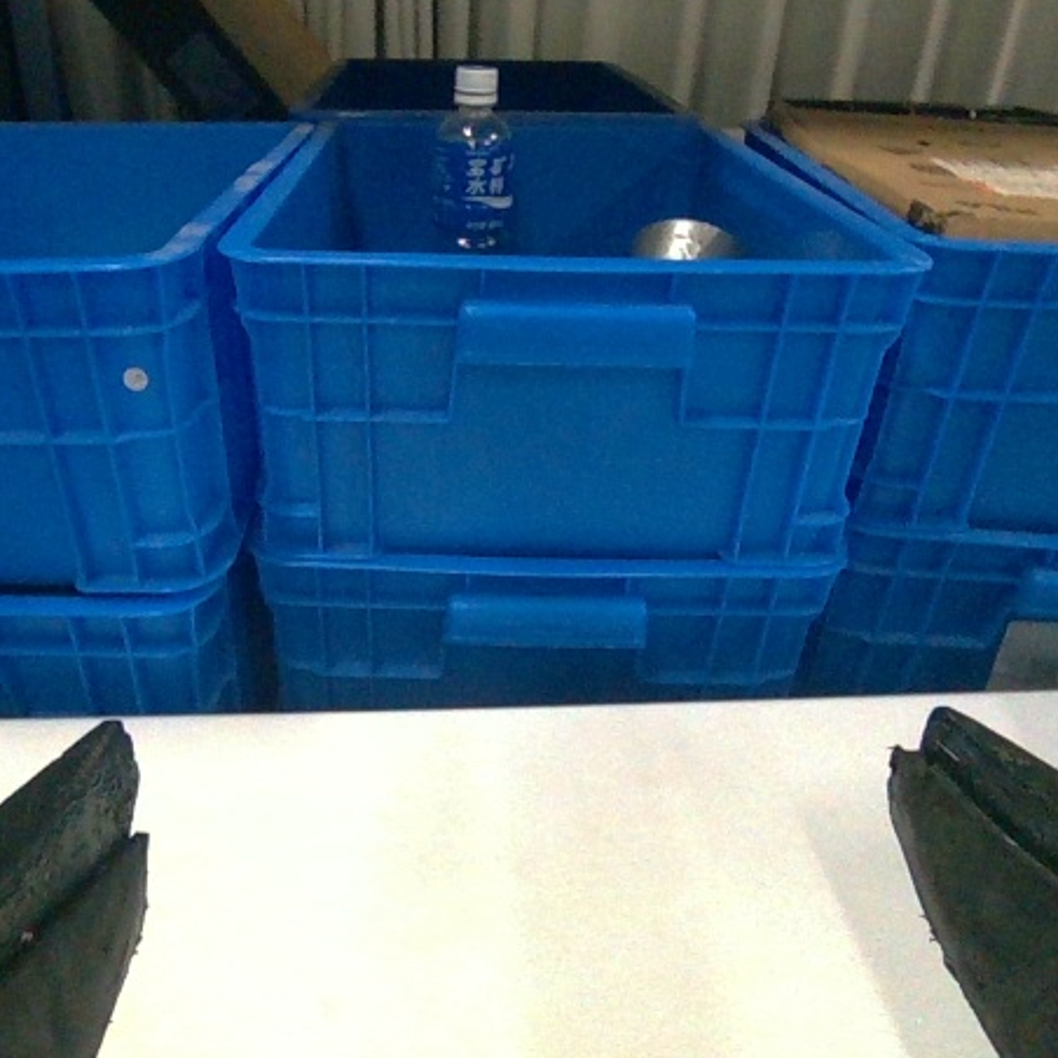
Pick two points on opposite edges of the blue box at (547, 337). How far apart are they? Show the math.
True size ≈ 29.1 cm
Endpoints: (250, 334), (891, 341)
Apparent size = √((891 − 250)² + (341 − 334)²) = 641 px
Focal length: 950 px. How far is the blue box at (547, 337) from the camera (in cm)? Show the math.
Depth = focal length × true size ÷ apparent size = 950 × 29.1 ÷ 641 = 43.1 cm
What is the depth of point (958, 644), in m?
0.55
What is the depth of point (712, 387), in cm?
43.6
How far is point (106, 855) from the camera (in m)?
0.09
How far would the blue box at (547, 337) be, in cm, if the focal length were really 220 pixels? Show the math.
Depth = focal length × true size ÷ apparent size = 220 × 29.1 ÷ 641 = 10.0 cm
